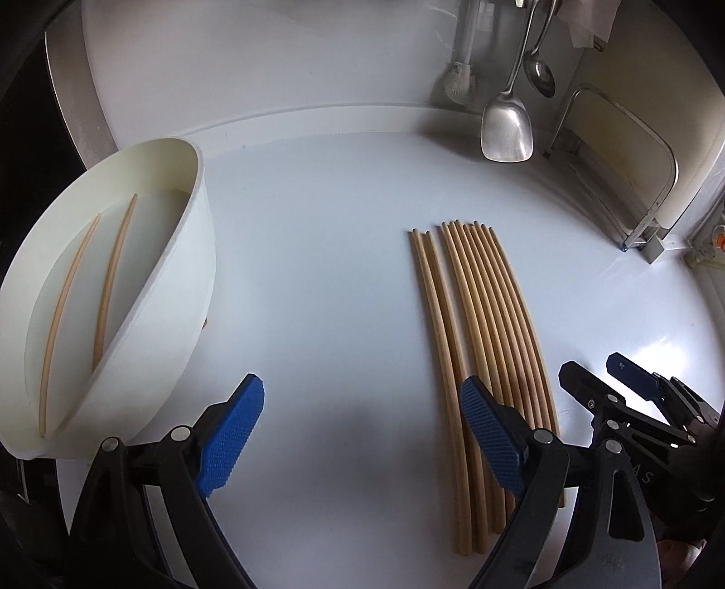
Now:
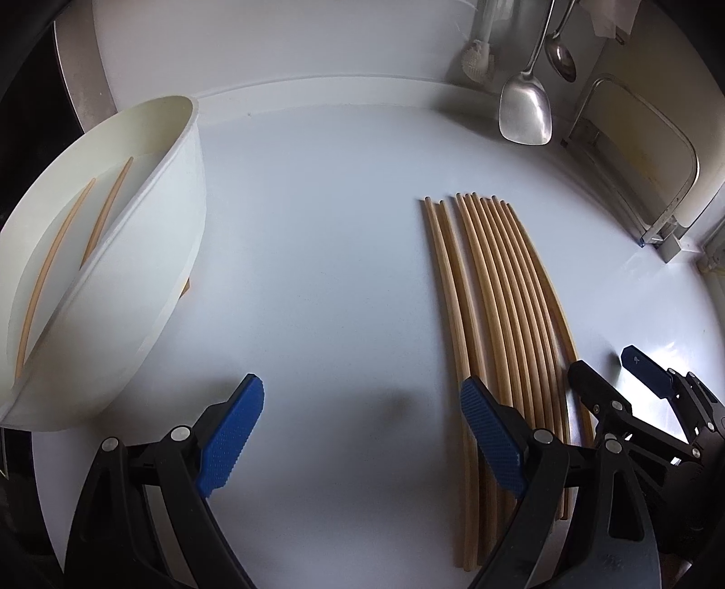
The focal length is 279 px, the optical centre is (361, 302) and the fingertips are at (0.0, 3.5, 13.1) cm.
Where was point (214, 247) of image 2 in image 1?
[226, 284]
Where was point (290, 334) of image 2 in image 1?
[301, 358]
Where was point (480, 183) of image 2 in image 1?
[462, 208]
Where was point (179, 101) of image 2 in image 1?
[180, 144]
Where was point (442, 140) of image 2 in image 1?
[426, 166]
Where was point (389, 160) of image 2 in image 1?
[378, 192]
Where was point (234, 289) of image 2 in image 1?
[248, 322]
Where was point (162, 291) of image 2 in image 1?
[188, 331]
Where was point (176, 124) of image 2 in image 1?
[178, 165]
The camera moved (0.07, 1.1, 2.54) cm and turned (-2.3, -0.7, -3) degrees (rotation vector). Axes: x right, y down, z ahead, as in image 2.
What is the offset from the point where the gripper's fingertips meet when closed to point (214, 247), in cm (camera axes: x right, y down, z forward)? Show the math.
In image 1: (226, 284)
Lens distortion: too large to triangulate
Depth by eye ≈ 16.4 cm
Right of the camera ≈ -9.8 cm
Down from the camera ≈ -3.6 cm
From the fingertips = (right, down, depth) - fingertips = (-9.8, -3.6, 16.4) - (0.0, 3.5, 13.1) = (-9.8, -7.1, 3.3) cm
If I closed now, would that point be between the fingertips? no
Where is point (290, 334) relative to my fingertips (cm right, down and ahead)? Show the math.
In image 1: (301, 358)
Lens distortion: small
With the camera's turn undone = (301, 358) rotated by (2.3, 0.7, 3) degrees = (302, 343)
Disparity in x = 302 - 290 = 12 px
Pixels from centre = 302 - 361 = -59 px
Depth = (focal length × move right - pixels from centre × move ahead) / disparity = (279 × 0.07 - (-59) × 2.54) / 12 = (19.53 - (-149.86)) / 12 = 169.39 / 12 = 14.1 cm
Right of the camera = (x - centre x) × depth / focal length = (290 - 361) × 14.1 / 279 = -3.6 cm
Down from the camera = (y - centre y) × depth / focal length = (334 - 302) × 14.1 / 279 = 1.6 cm
From the fingertips = (right, down, depth) - fingertips = (-3.6, 1.6, 14.1) - (0.0, 3.5, 13.1) = (-3.6, -1.9, 1.0) cm
If I closed now, would that point be between the fingertips? no
